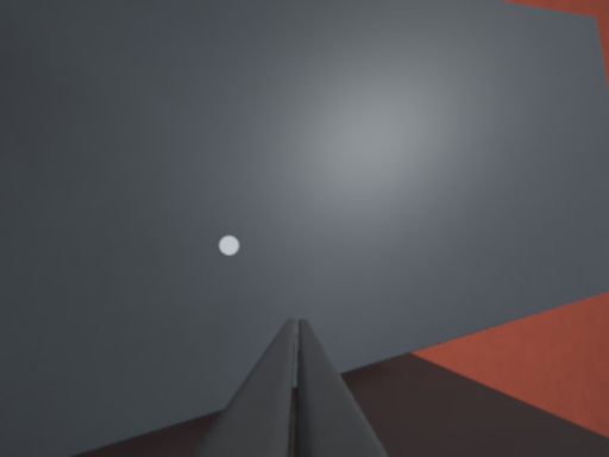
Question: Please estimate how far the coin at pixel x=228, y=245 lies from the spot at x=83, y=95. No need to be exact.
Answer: Approximately 0.20 m.

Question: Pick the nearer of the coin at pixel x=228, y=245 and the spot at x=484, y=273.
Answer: The coin at pixel x=228, y=245.

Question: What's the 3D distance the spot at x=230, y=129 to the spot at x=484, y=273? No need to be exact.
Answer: Approximately 0.40 m.

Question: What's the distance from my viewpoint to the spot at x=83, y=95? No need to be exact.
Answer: Approximately 0.32 m.

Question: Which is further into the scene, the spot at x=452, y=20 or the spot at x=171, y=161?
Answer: The spot at x=452, y=20.

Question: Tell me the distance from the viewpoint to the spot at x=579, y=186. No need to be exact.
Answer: Approximately 0.56 m.

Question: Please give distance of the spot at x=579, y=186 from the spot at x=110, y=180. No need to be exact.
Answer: Approximately 0.71 m.

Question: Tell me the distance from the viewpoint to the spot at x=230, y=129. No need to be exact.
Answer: Approximately 0.36 m.

